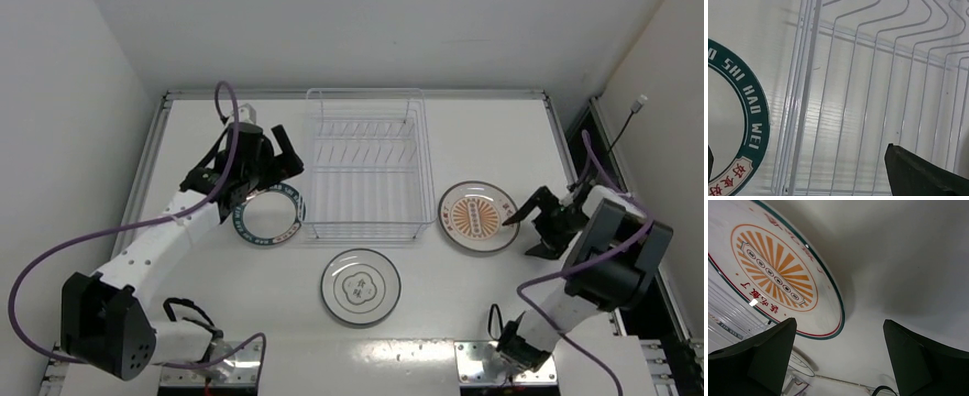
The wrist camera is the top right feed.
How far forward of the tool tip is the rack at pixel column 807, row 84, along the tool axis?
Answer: 0.172 m
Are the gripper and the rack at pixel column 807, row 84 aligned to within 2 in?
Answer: no
